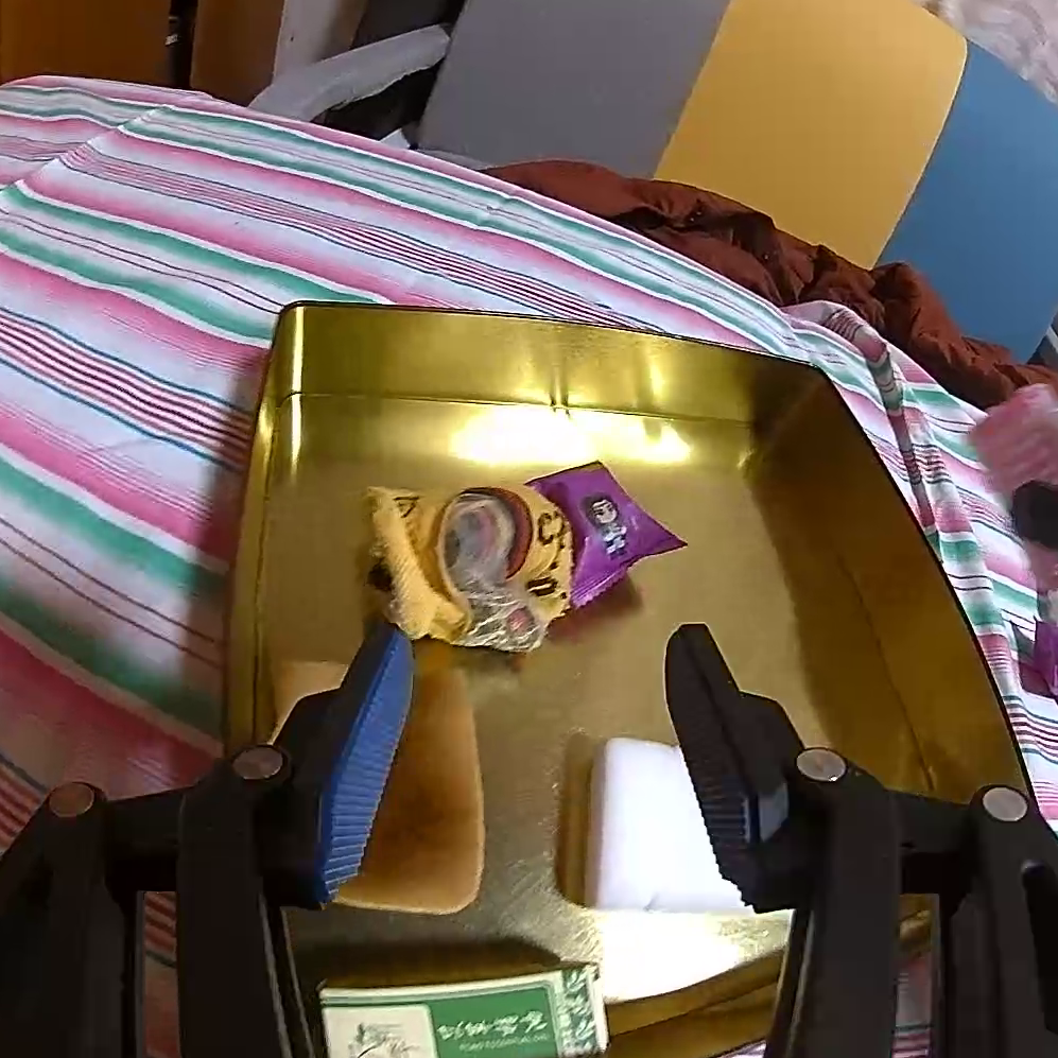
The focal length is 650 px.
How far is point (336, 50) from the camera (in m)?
1.158
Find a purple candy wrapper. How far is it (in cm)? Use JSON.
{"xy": [613, 529], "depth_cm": 23.9}
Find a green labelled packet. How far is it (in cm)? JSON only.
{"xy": [542, 1022], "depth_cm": 11.7}
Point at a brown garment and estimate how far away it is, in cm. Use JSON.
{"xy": [708, 227], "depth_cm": 67.3}
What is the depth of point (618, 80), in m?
0.838
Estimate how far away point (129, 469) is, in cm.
22.9
